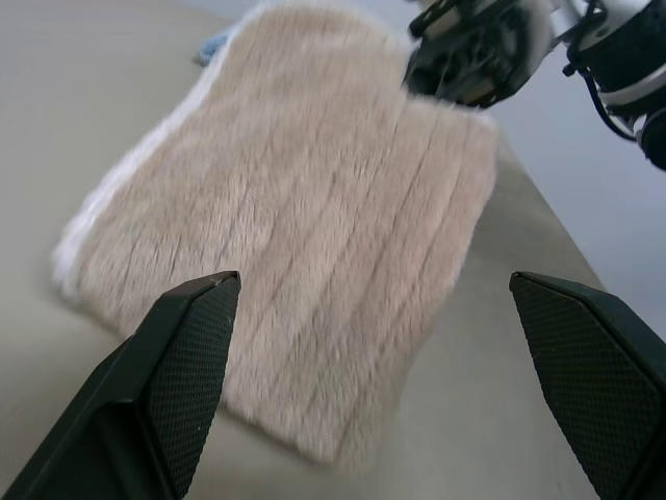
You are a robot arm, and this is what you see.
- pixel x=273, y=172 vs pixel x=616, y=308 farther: pixel x=273, y=172
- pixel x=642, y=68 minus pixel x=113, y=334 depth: 14.0 cm
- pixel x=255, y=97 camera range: 17.4 cm
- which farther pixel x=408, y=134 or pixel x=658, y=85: pixel x=658, y=85
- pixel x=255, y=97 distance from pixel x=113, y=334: 11.0 cm
